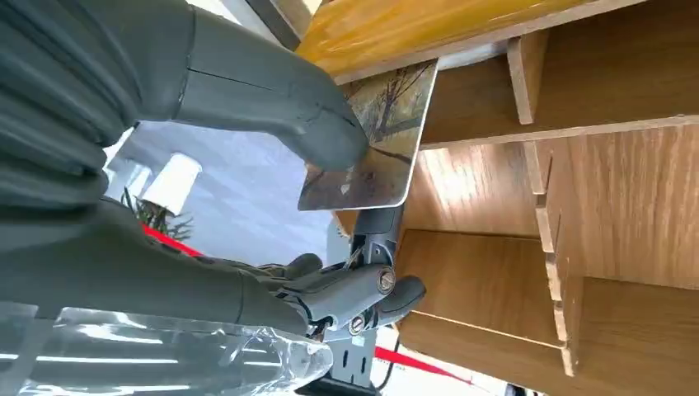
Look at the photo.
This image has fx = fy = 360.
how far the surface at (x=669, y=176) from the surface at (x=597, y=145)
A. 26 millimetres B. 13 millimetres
A.
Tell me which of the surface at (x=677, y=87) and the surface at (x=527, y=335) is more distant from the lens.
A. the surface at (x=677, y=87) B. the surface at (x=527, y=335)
B.
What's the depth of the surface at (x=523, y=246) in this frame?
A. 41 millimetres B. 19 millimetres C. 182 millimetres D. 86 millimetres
C.
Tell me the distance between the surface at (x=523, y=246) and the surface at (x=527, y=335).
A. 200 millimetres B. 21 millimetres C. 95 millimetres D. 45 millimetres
D.
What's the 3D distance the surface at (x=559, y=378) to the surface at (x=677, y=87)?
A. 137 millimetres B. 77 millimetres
A.
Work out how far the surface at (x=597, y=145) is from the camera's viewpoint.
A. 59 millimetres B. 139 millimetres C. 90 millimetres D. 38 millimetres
B.
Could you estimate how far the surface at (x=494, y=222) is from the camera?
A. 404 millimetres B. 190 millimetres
B.
